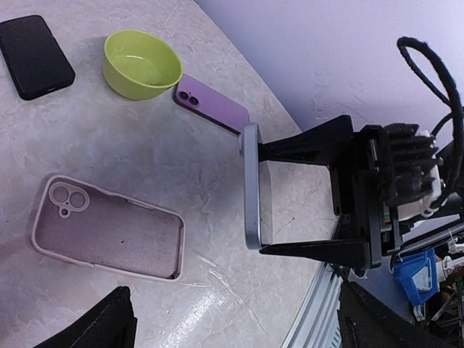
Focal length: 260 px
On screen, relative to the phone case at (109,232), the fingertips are lower.
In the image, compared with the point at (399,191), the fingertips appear lower.
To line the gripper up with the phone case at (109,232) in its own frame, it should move 12.0 centimeters left and 6.2 centimeters down.
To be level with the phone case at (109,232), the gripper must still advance 11.5 centimeters.
